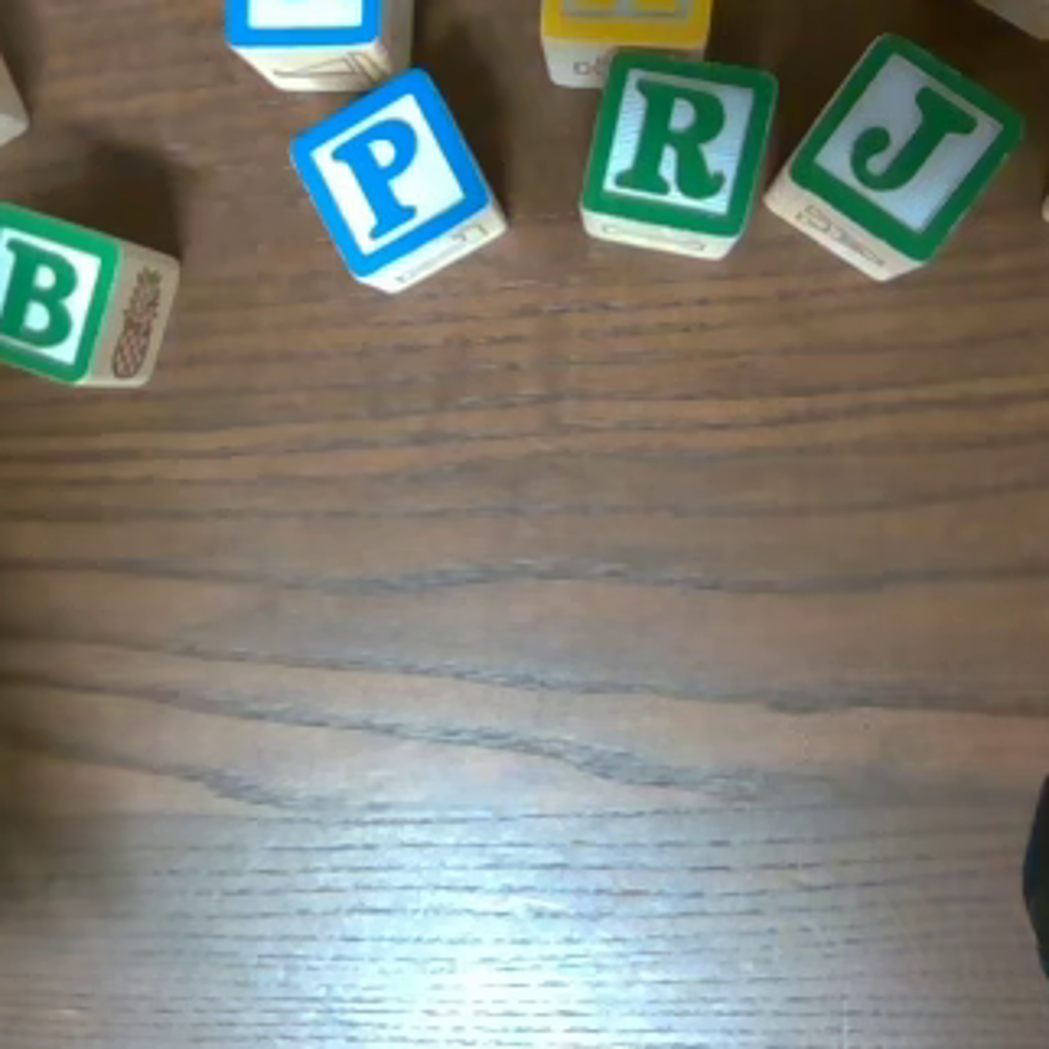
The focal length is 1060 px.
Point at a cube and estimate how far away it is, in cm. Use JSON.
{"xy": [910, 141], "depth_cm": 18.2}
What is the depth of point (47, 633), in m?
0.252
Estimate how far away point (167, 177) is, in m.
0.235
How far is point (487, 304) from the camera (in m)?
0.227
